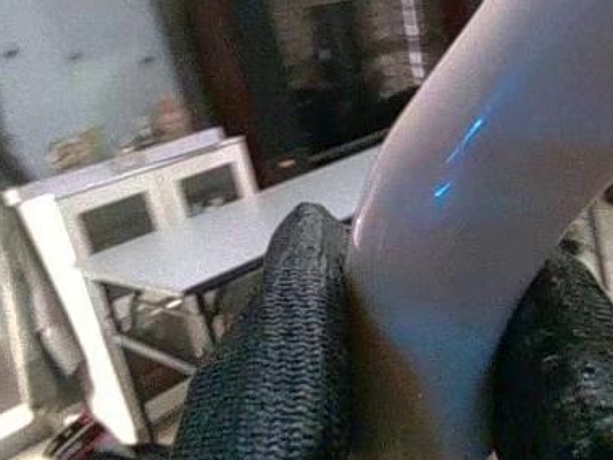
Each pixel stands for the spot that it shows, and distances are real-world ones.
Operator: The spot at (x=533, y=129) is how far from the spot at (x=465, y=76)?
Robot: About 0.9 cm.
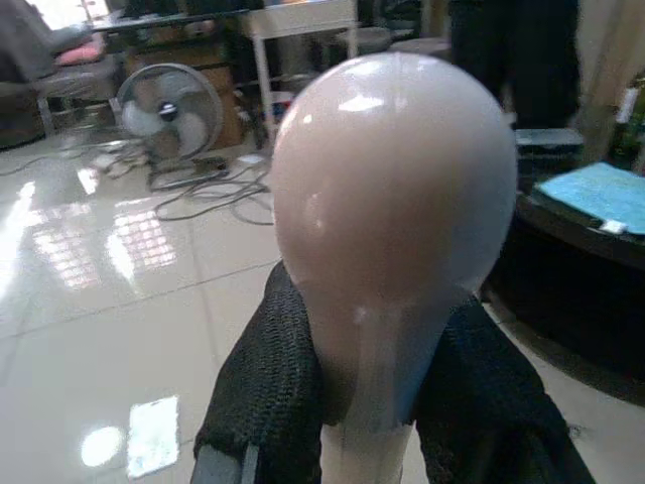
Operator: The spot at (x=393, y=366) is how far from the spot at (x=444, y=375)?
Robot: About 1.4 cm.
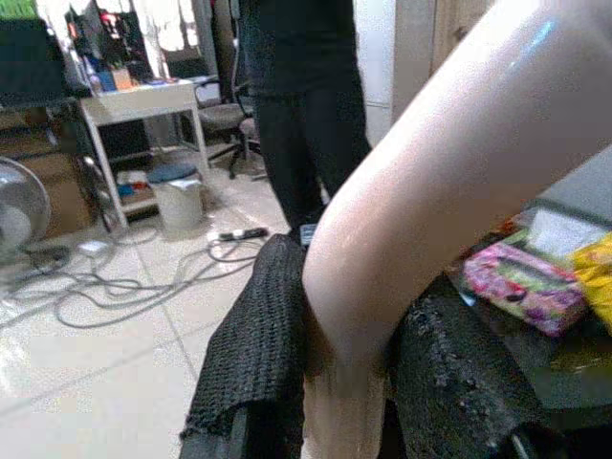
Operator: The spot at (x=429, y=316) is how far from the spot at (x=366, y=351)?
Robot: About 1.5 cm.
